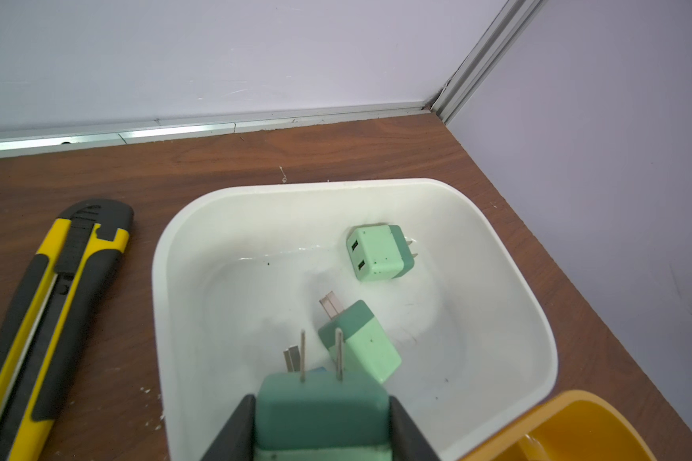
Hand cam up/down from the gripper's centerline for the white bin at column 183, row 246	up
left or right from the fingertips to the white bin at column 183, row 246	left
the white bin at column 183, row 246 forward offset from the jaw tips along the gripper's axis (metres)	0.067
fingertip-to-mint-green plug at column 321, row 421 lateral offset (metres; use signs: + is right)	+0.001
